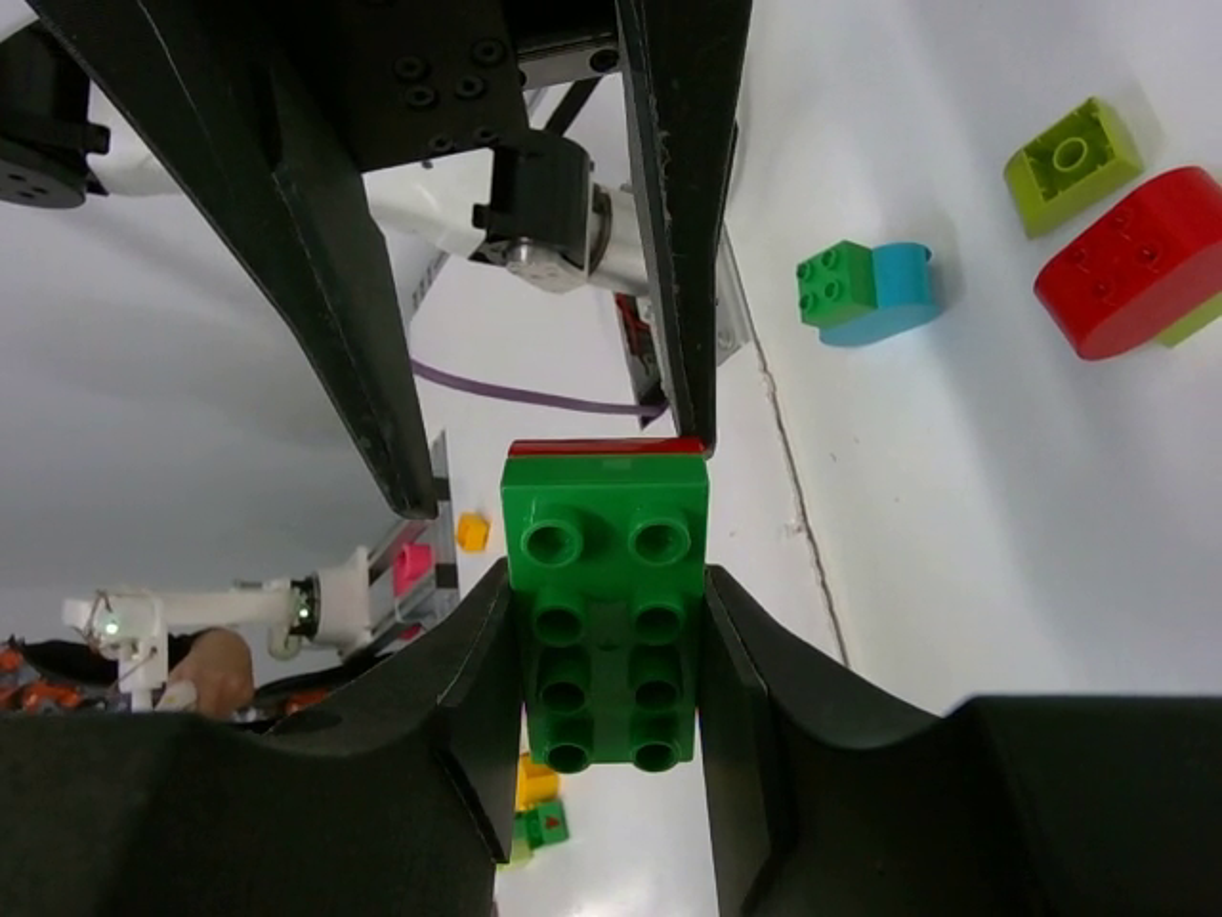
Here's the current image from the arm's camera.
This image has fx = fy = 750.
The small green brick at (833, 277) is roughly 0.04 m across.
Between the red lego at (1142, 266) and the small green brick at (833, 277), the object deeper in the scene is the small green brick.
